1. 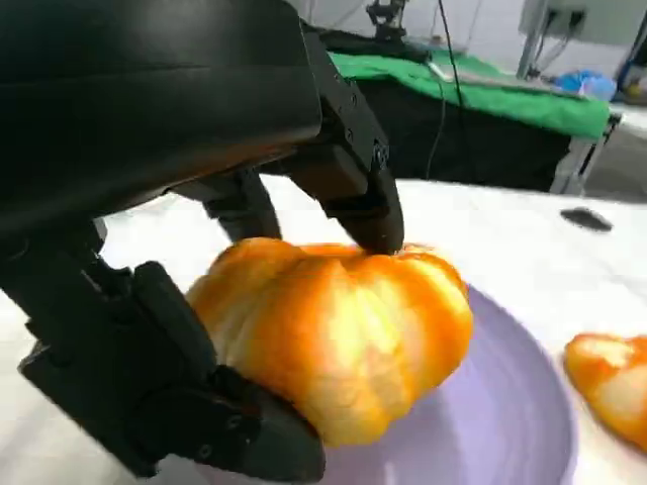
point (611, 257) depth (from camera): 397 millimeters.
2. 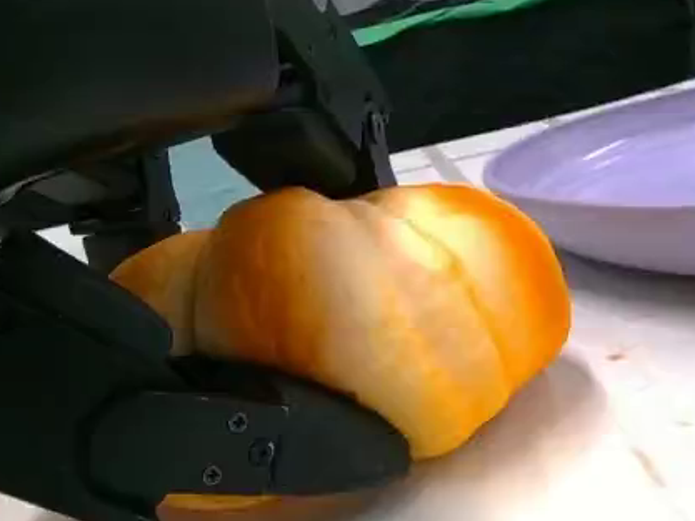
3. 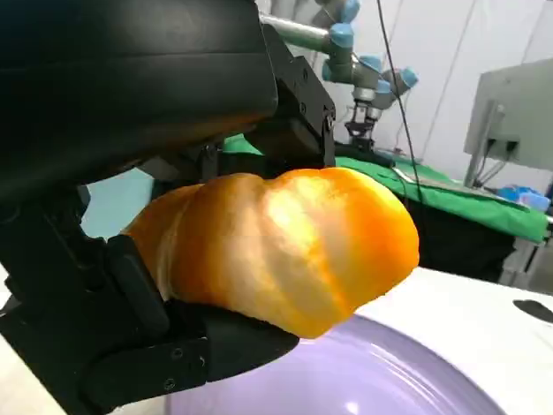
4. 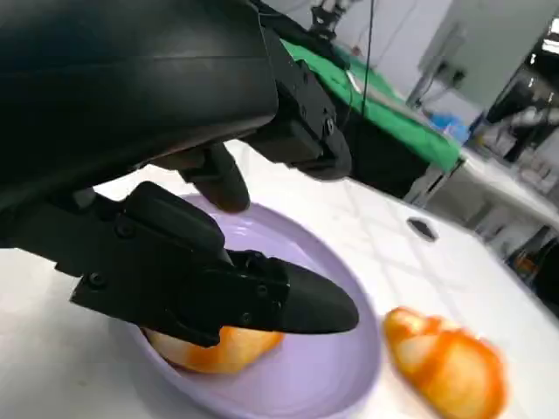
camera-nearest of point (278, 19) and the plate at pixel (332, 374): The plate at pixel (332, 374).
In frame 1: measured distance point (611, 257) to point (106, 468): 451 millimeters.
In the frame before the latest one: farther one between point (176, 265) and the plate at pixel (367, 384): The plate at pixel (367, 384).
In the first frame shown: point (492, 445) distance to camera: 189 millimeters.
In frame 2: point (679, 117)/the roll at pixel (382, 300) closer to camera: The roll at pixel (382, 300).
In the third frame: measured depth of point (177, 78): 65 millimeters.
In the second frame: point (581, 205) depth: 173 millimeters.
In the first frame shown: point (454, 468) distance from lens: 177 millimeters.
